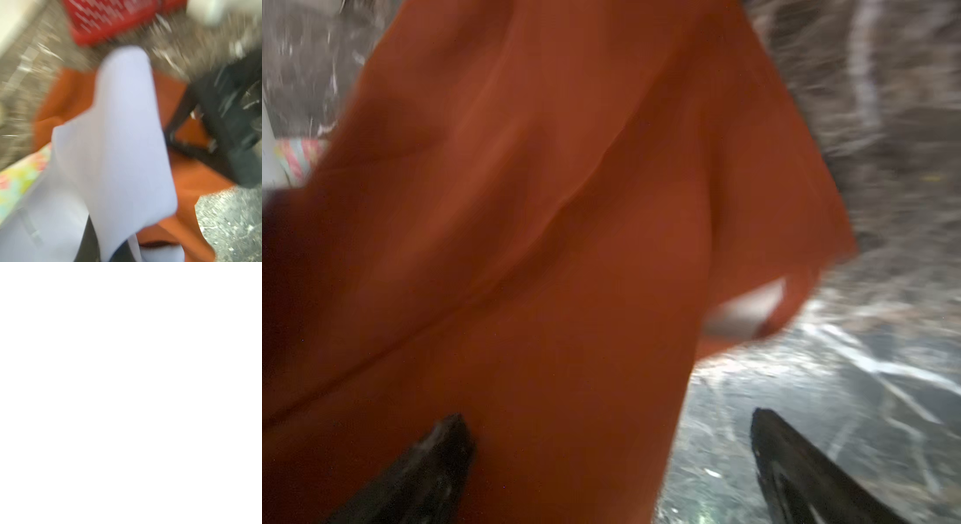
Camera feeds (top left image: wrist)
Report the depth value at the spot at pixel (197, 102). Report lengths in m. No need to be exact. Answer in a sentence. Relative to the camera, the spot at pixel (197, 102) sits at a depth of 0.10 metres.
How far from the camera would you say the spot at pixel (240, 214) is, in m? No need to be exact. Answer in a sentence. In camera coordinates, the spot at pixel (240, 214) has a depth of 0.26 metres.
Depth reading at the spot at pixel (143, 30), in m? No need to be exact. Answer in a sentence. The estimated depth of the spot at pixel (143, 30) from the camera is 0.32 metres.
